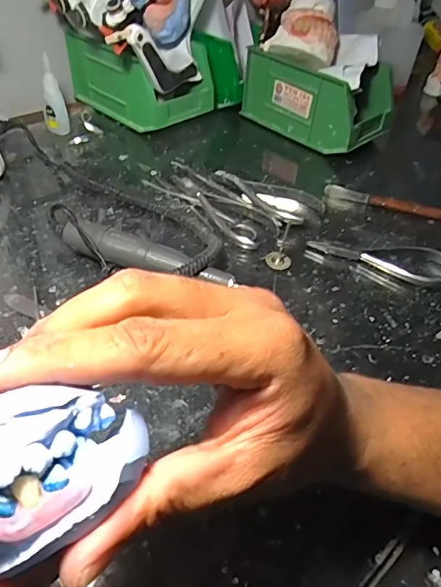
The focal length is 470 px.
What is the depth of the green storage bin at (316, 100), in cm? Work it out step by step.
Endpoints: (242, 93), (393, 114)
Physical size: about 19.1 cm
Size in pixels = sqrt((393 - 242)^2 + (114 - 93)^2) = 152 px
Depth = focal length * physical size / size in pixels = 470 * 19.1 / 152 = 59.1 cm
